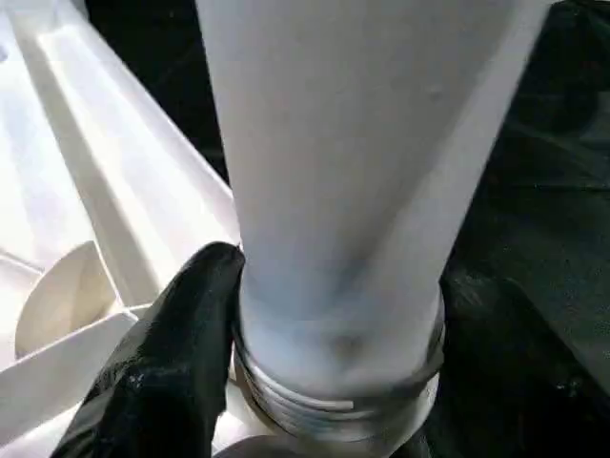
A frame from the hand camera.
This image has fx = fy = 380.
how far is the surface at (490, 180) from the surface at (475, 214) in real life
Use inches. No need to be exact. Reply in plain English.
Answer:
Straight-line distance, the surface at (475, 214) to the surface at (490, 180): 1 in.
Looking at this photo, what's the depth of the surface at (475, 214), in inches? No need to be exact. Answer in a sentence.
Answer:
From the lens, the surface at (475, 214) is about 7 in away.
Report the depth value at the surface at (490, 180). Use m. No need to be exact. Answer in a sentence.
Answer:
The surface at (490, 180) has a depth from the camera of 0.18 m.
